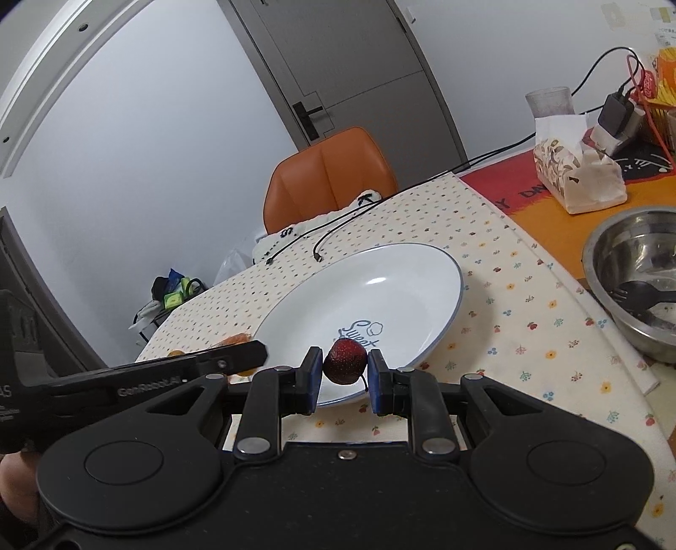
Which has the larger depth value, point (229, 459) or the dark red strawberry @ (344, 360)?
the dark red strawberry @ (344, 360)
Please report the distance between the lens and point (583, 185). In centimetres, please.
26 cm
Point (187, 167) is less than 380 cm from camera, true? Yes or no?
yes
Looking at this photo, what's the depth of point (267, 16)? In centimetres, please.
127 cm
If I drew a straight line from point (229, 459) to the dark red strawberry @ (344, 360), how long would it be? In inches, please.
3 in
